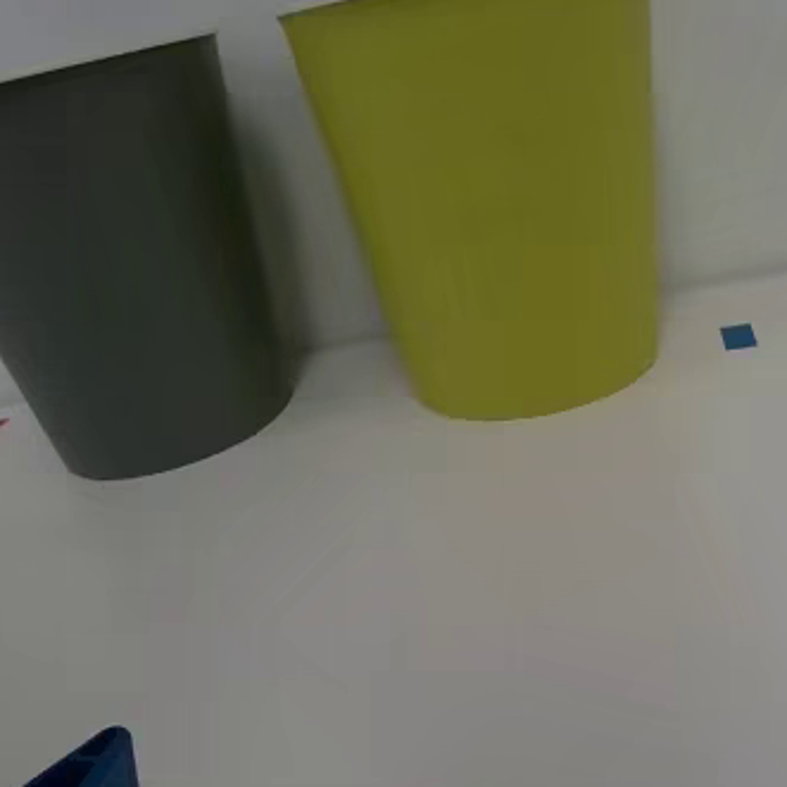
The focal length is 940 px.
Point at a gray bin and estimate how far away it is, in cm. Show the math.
Location: (115, 284)
Edges: (50, 71), (158, 471)
Apparent span = √((158 − 50)² + (471 − 71)²) = 414 px
True span ≈ 22.7 cm
Depth = focal length × true span / apparent span = 940 × 22.7 / 414 = 51.5 cm
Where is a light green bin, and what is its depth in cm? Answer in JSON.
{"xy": [510, 191], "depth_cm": 45.9}
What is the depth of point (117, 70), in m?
0.46
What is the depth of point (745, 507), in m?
0.41
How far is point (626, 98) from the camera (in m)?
0.46
